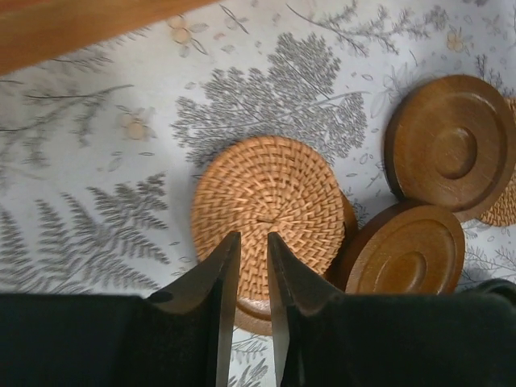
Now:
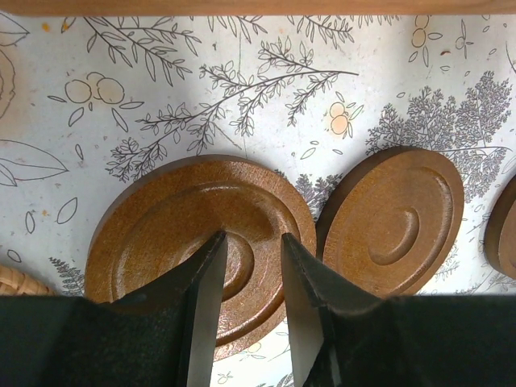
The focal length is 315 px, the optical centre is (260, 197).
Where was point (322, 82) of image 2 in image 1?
[98, 103]
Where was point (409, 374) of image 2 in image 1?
on the gripper
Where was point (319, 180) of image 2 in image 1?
[140, 184]
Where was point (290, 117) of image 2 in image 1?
[80, 140]
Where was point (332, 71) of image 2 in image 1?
[104, 91]
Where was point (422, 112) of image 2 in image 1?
[225, 92]
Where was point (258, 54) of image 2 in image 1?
[22, 101]
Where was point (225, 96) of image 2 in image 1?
[8, 143]
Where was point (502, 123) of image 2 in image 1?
[336, 72]
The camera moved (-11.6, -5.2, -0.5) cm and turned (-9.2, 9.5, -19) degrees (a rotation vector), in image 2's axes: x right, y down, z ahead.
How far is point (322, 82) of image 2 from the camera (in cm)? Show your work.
In image 1: (98, 103)
Lens distortion: small
Corrected for the turn = (98, 103) rotated by (9.2, -9.5, 19) degrees = (67, -36)
Shift in x = 67 - 322 = -255 px
Pixels from centre = 67 - 260 = -193 px
Depth = (focal length * move right - pixels from centre * move ahead) / shift = (315 * (-11.6) - (-193) * (-0.5)) / (-255) = (-3654 - 96.5) / (-255) = -3750.5 / (-255) = 14.7 cm
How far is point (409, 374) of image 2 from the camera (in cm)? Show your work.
In image 1: it moves with the camera, so can't triangulate
Depth ~ 3.1 cm
